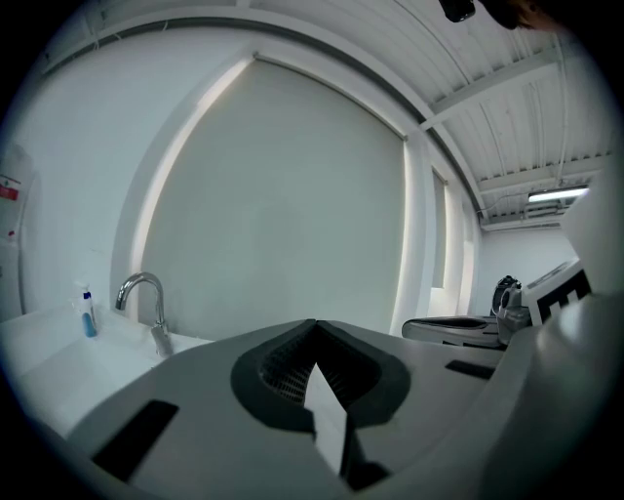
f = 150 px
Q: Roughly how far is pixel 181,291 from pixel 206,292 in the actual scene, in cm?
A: 10.3 centimetres.
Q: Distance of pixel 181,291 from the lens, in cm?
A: 45.5 centimetres.
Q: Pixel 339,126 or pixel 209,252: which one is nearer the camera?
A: Pixel 209,252.
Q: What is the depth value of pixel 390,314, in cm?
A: 97.2 centimetres.
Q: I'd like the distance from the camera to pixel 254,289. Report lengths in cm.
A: 58.1 centimetres.
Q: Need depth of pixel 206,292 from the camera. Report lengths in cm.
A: 49.7 centimetres.
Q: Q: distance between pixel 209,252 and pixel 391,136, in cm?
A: 166.8 centimetres.
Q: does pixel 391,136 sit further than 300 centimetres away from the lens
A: No.
